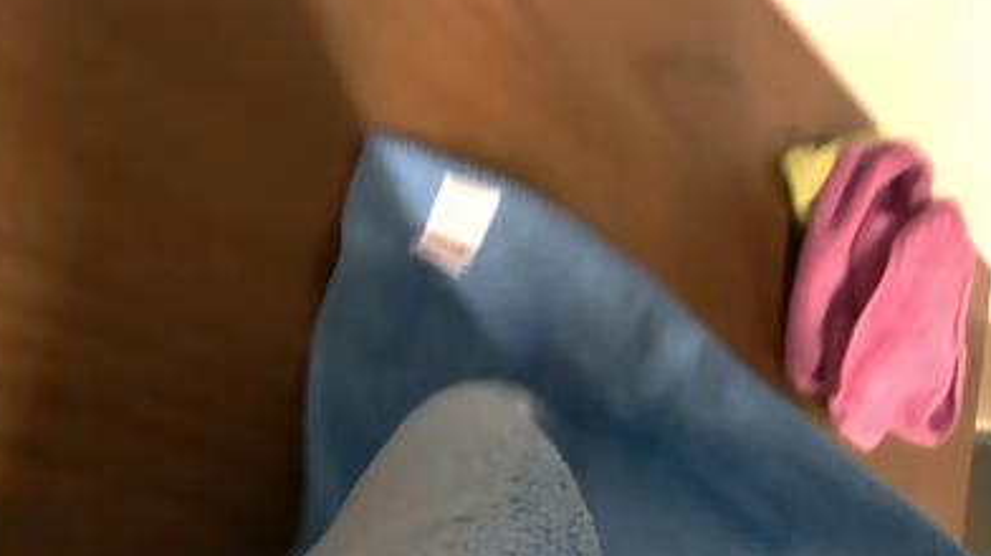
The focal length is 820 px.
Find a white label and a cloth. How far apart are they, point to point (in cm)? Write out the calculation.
White label: at (463, 203), depth ≈ 30.7 cm
Cloth: at (875, 355), depth ≈ 52.6 cm
Difference in the image plane ≈ 24.2 cm
Depth difference = 52.6 − 30.7 = 21.9 cm
Straight-line distance = √(difference in the image plane² + depth difference²) = √(24.2² + 21.9²) = 32.6 cm
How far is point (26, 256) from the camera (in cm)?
21.0
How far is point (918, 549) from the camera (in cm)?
20.1
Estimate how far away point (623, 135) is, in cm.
40.0
